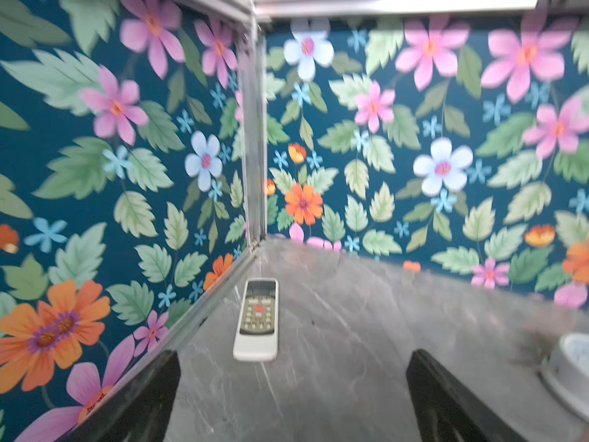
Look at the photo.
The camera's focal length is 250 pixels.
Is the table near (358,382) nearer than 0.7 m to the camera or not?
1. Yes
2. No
1. Yes
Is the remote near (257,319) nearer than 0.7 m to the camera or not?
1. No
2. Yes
2. Yes
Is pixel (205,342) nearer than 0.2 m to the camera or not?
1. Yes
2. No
2. No
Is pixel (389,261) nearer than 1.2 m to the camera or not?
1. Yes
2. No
1. Yes
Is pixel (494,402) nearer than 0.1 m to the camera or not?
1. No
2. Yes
1. No
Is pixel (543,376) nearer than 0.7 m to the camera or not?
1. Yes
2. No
1. Yes
